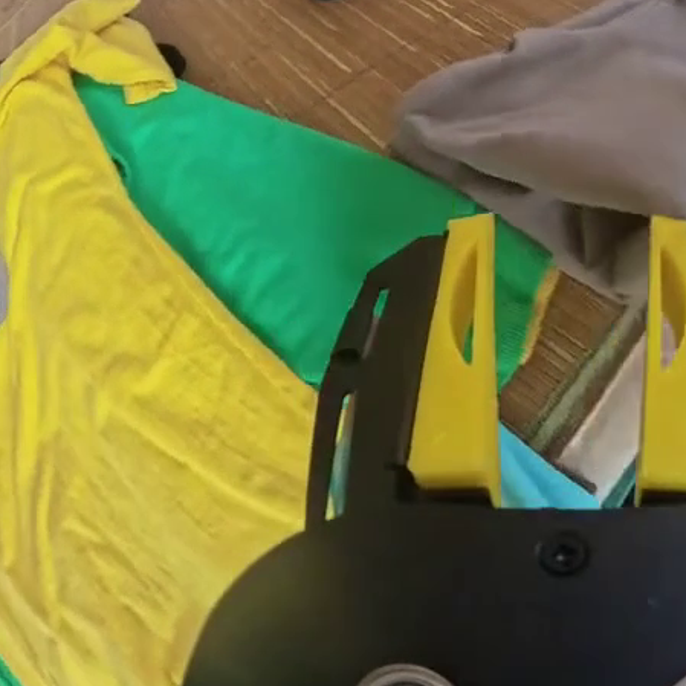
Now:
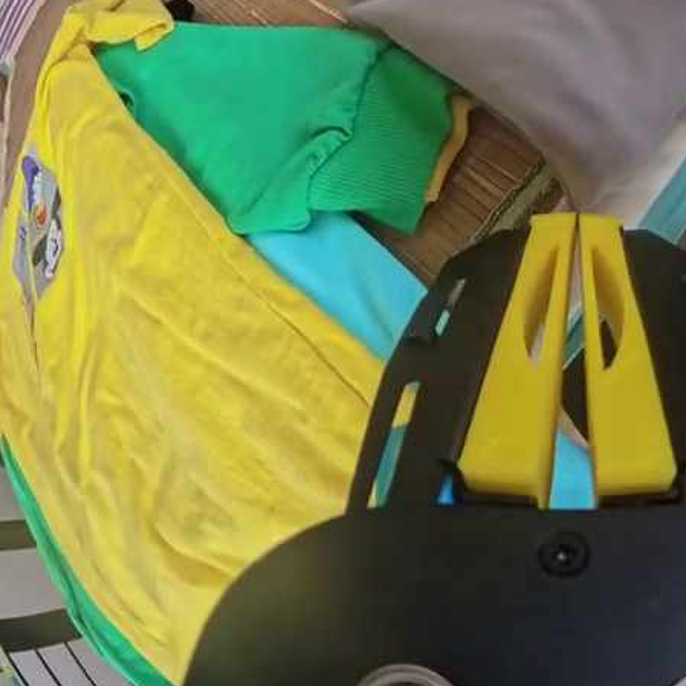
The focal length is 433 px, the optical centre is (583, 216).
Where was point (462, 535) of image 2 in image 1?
on the gripper
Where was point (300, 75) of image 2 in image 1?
[358, 211]
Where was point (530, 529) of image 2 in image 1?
on the gripper
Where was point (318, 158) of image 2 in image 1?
hidden
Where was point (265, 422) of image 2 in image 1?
hidden
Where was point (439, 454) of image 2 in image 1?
on the gripper
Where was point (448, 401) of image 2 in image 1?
on the gripper
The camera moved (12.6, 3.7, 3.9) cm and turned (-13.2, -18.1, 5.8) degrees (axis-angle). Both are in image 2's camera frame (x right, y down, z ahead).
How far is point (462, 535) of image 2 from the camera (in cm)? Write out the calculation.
In image 1: it moves with the camera, so can't triangulate
Estimated depth ≈ 4.7 cm
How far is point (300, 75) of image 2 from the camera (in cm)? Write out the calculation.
In image 1: (358, 211)
Lens distortion: too large to triangulate
Estimated depth ≈ 24.0 cm
